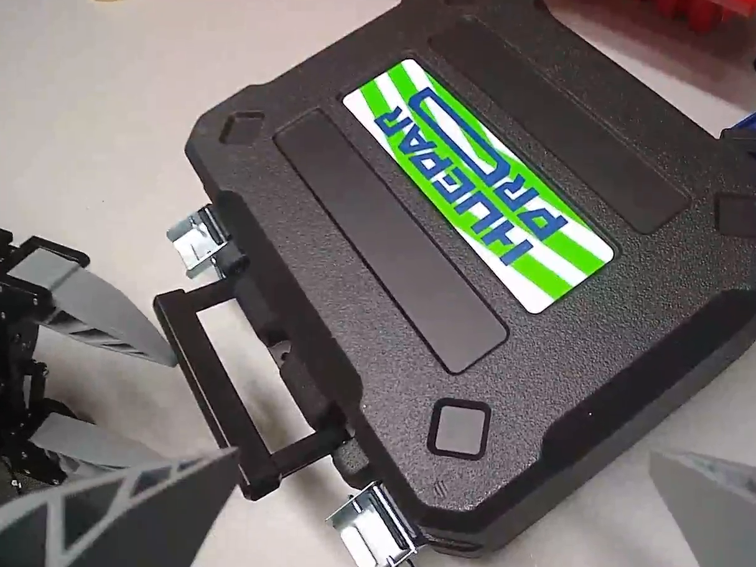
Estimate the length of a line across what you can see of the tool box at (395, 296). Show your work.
True span ≈ 25.5 cm
Edge pixels: (219, 438), (652, 91)
Span in the image = √((652 − 219)² + (438 − 91)²) = 555 px
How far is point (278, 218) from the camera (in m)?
0.28
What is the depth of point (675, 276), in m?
0.23
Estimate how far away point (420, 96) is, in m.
0.30
